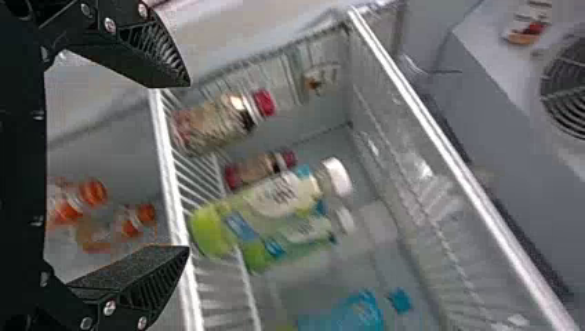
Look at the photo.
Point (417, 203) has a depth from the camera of 44.0 centimeters.
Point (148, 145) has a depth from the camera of 50.3 centimeters.
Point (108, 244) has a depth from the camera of 53.5 centimeters.
